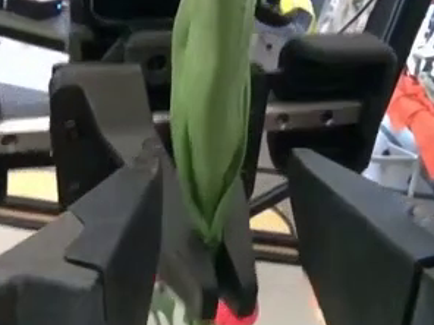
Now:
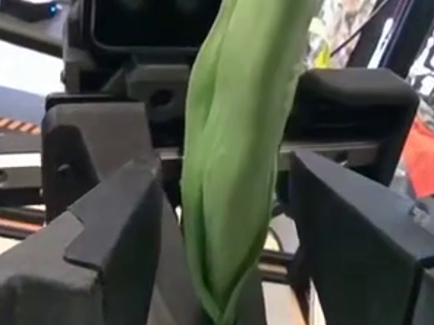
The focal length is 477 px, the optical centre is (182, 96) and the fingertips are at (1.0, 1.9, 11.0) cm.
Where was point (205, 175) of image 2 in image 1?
[188, 112]
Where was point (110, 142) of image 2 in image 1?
[111, 101]
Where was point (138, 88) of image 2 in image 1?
[134, 54]
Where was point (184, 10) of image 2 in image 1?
out of view
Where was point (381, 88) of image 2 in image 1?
[361, 48]
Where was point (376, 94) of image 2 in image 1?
[355, 54]
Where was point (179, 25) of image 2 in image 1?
out of view
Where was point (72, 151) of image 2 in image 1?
[77, 110]
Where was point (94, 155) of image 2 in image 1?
[97, 113]
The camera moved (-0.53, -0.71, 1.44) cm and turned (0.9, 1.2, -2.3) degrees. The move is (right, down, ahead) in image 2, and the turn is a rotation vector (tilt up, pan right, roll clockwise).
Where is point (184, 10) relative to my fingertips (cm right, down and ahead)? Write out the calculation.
Match in image 1: out of view, so can't triangulate
Depth ≈ 15.3 cm
Right of the camera = (x − centre x) × depth ÷ focal length = (184 − 182) × 15.3 ÷ 477 = 0.1 cm
Down from the camera = (y − centre y) × depth ÷ focal length = (10 − 96) × 15.3 ÷ 477 = -2.8 cm
Offset = (right, down, depth) − fingertips = (0.1, -2.8, 15.3) − (1.0, 1.9, 11.0) = (-0.9, -4.7, 4.3) cm
Would closing now pinch that exact spot? no
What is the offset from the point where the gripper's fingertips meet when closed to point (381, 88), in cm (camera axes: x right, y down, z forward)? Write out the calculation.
Match in image 1: (361, 48)
Lens distortion: small
With the camera's turn undone = (361, 48) rotated by (-0.9, -1.2, 2.3) degrees = (351, 63)
Shift in x = 351 − 381 = -30 px
Pixels from centre = 351 − 182 = 169 px
Depth = (focal length × move right − pixels from centre × move ahead) ÷ shift = (477 × (-0.53) − 169 × 1.44) ÷ (-30) = (-252.81 − 243.36) ÷ (-30) = -496.17 ÷ (-30) = 16.5 cm
Right of the camera = (x − centre x) × depth ÷ focal length = (381 − 182) × 16.5 ÷ 477 = 6.9 cm
Down from the camera = (y − centre y) × depth ÷ focal length = (88 − 96) × 16.5 ÷ 477 = -0.3 cm
Offset = (right, down, depth) − fingertips = (6.9, -0.3, 16.5) − (1.0, 1.9, 11.0) = (5.9, -2.2, 5.5) cm
Would closing now pinch that exact spot? no
